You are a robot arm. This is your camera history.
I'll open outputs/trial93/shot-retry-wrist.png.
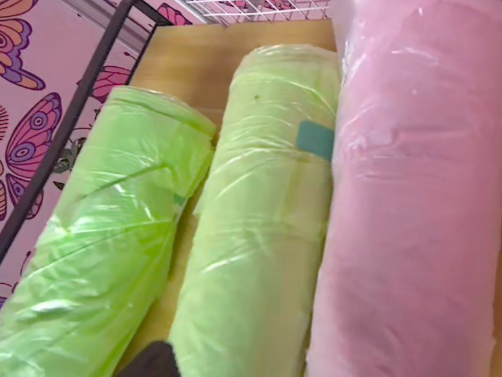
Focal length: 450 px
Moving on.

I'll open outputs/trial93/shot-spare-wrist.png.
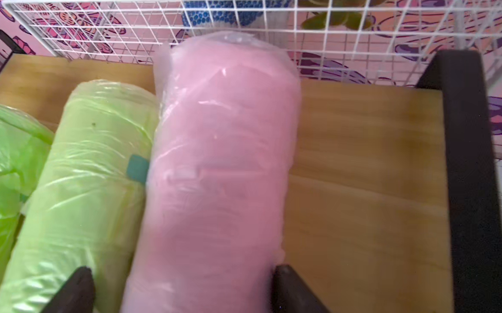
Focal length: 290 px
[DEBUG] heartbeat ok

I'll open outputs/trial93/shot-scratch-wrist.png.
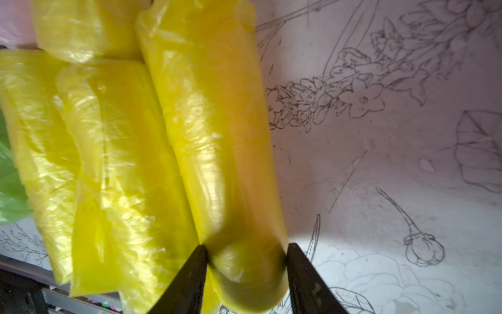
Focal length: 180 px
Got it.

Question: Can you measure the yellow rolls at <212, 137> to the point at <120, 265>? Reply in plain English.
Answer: Approximately 0.093 meters.

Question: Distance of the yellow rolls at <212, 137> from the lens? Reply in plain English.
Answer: The camera is 0.076 meters from the yellow rolls at <212, 137>.

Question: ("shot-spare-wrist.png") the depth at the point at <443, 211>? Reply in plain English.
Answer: About 0.130 meters.

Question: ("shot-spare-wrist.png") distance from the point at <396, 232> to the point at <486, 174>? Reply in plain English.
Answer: 0.033 meters

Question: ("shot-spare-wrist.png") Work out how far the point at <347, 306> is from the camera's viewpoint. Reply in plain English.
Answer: The depth is 0.121 meters.

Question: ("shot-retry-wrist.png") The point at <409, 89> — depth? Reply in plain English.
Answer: Close to 0.120 meters.

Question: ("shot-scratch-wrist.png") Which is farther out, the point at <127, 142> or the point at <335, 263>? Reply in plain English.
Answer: Looks like the point at <335, 263>.

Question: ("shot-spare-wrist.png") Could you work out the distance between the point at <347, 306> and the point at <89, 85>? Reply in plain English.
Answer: The distance is about 0.133 meters.

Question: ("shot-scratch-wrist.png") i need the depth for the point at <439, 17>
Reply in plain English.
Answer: Somewhere near 0.083 meters.

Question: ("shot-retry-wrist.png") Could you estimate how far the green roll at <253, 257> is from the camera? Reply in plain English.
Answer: That's 0.139 meters.

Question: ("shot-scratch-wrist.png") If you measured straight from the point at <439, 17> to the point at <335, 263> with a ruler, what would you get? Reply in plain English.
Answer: Looks like 0.138 meters.

